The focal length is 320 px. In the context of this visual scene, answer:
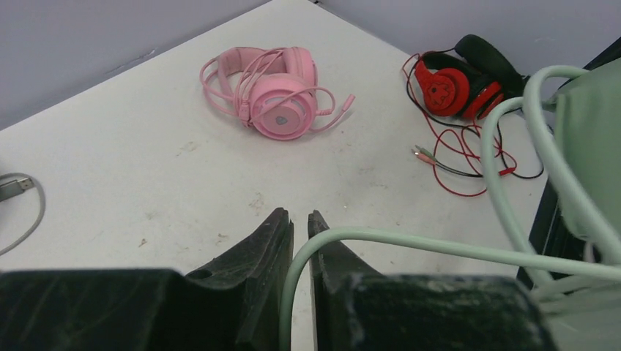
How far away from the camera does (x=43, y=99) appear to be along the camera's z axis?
0.48 metres

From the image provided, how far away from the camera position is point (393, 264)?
0.43 m

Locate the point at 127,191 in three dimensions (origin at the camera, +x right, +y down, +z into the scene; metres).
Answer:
(-0.246, 0.017, 0.427)

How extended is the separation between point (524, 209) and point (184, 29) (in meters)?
0.70

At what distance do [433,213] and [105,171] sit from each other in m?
0.48

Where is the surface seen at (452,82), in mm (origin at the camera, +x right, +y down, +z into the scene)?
(253, -172, 556)

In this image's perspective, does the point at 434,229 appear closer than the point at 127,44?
Yes

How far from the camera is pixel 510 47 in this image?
0.65 meters

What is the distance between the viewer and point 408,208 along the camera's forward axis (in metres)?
0.48

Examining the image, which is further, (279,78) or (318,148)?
(318,148)

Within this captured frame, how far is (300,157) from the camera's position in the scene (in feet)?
1.66

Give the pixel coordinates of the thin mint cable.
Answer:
(439, 249)

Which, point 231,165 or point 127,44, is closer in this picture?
point 231,165

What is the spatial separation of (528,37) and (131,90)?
750mm

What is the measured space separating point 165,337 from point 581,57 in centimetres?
80.6

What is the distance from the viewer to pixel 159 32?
0.57 m

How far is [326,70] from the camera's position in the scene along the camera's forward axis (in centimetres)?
64.1

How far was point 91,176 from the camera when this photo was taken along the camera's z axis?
431 mm
